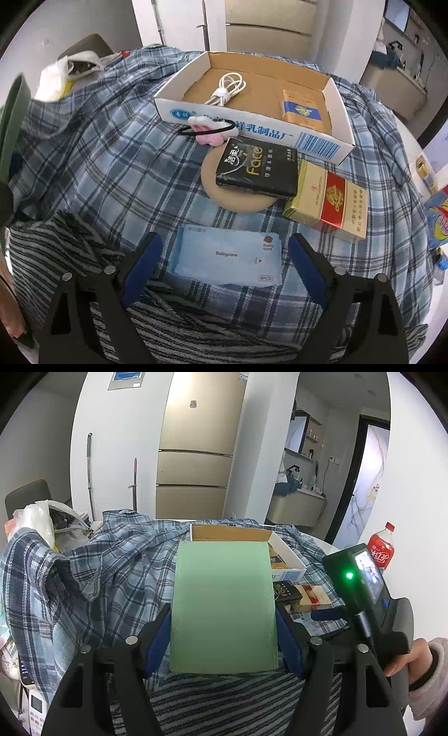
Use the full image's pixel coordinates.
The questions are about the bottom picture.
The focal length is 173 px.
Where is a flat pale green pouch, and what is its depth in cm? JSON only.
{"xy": [224, 607], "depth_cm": 11.0}
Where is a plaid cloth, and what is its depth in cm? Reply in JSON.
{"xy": [117, 568], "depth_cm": 27.3}
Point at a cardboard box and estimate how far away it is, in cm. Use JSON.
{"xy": [285, 551], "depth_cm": 42.8}
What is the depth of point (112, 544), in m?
0.321
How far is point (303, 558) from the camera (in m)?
0.452
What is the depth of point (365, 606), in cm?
10.0
